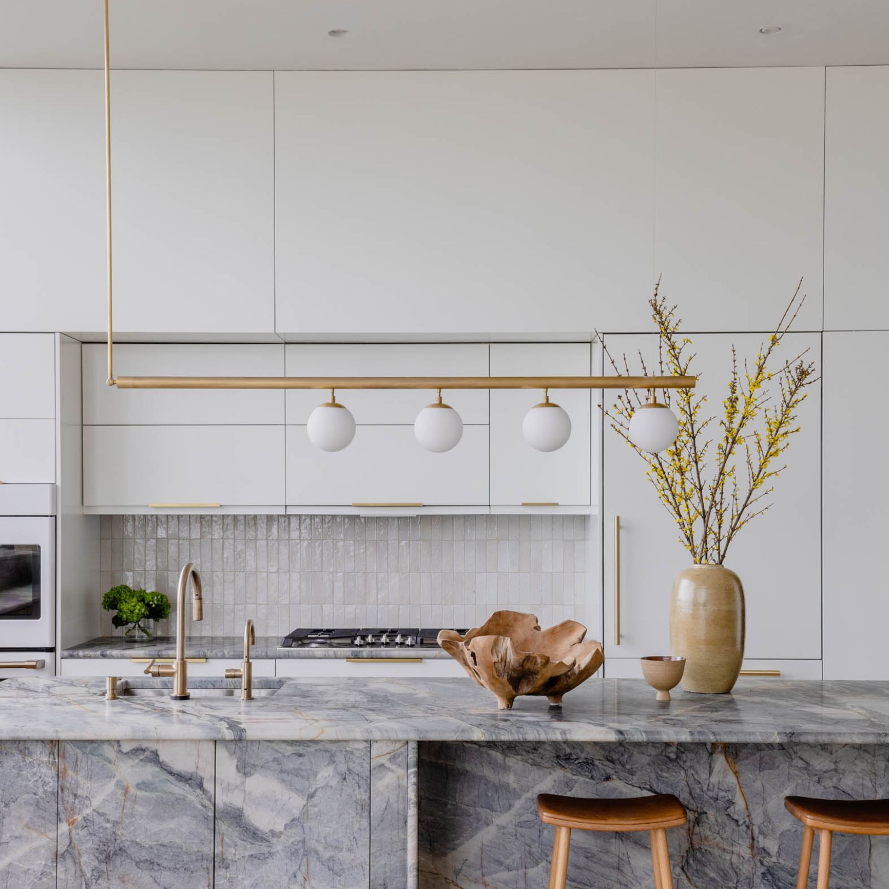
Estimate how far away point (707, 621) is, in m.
3.21
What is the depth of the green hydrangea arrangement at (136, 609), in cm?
489.8
